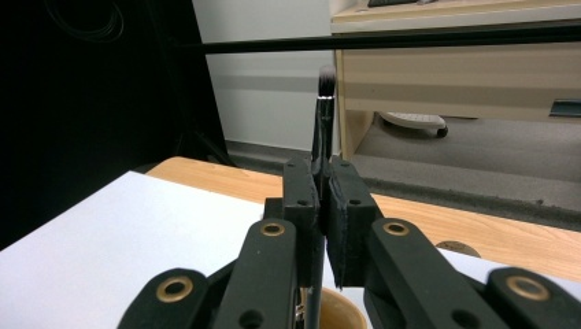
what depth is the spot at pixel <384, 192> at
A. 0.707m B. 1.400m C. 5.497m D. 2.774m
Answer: B
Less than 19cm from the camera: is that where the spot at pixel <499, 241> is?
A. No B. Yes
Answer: A
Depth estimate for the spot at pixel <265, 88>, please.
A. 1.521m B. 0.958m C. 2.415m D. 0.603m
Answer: A
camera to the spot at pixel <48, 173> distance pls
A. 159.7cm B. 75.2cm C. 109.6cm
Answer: C
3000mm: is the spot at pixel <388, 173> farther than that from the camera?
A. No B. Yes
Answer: A
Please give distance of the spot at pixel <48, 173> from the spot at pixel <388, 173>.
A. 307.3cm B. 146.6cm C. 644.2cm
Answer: B
